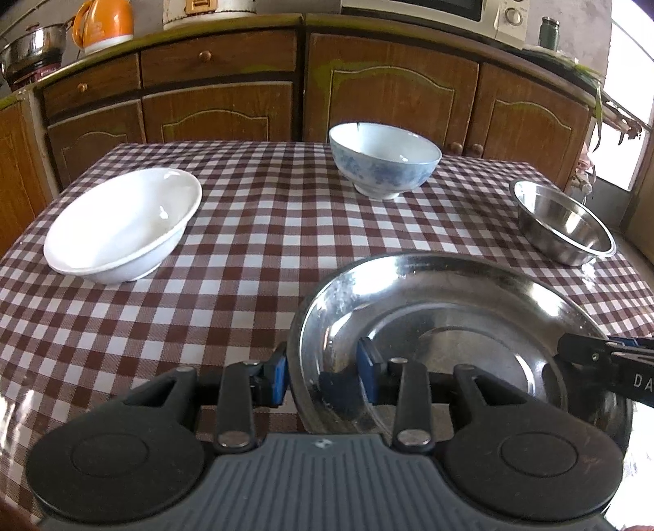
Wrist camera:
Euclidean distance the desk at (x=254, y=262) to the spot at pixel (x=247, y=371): 159 mm
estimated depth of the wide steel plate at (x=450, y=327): 191 mm
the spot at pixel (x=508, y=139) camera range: 583 mm
